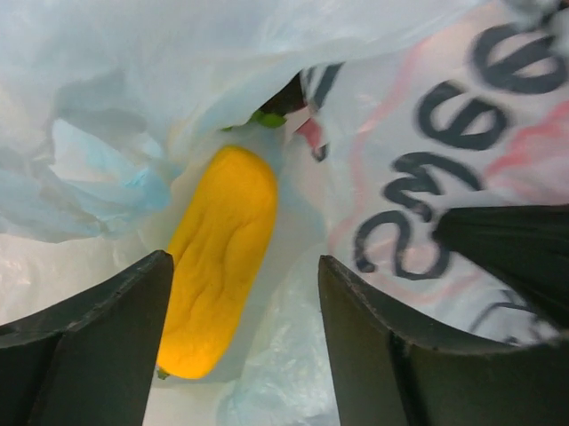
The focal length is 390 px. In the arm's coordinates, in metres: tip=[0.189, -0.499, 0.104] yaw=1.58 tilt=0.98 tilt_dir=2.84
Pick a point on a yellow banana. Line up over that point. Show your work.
Yellow banana: pixel (224, 244)
Spot straight below the gripper: (214, 255)
Error right in the image ≈ 0.005 m
Error up in the image ≈ 0.005 m
Image right, in the arm's axes = (cos(yaw), sin(yaw)) = (cos(1.58), sin(1.58)) = (-0.009, 1.000)
Image up, in the arm's axes = (-sin(yaw), cos(yaw)) = (-1.000, -0.009)
Move = error right × image right + error up × image up = 0.005 × (-0.009, 1.000) + 0.005 × (-1.000, -0.009) = (-0.005, 0.005) m
Target = tip + move = (0.189, -0.499) + (-0.005, 0.005) = (0.184, -0.494) m
Length of the move = √((-0.005)² + 0.005²) = 0.007 m
Lined up before moving (within 0.02 m)? 0.007 < 0.02, so yes
